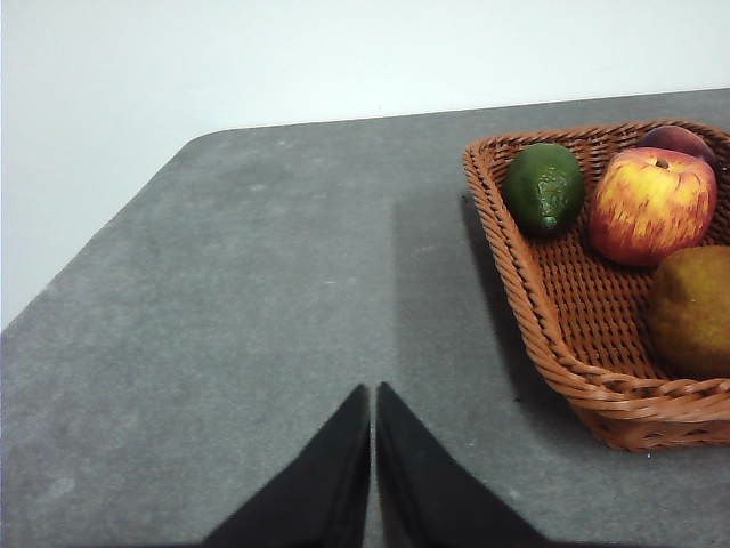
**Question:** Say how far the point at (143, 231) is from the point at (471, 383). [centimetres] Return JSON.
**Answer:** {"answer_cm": 33.9}

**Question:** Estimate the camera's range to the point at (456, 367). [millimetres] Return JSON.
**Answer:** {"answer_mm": 293}

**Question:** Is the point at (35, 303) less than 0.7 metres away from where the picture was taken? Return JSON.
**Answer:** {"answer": true}

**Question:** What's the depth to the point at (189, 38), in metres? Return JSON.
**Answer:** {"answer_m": 0.651}

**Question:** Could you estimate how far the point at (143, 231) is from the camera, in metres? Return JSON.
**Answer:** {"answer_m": 0.472}

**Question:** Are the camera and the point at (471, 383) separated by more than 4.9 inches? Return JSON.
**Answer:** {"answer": true}

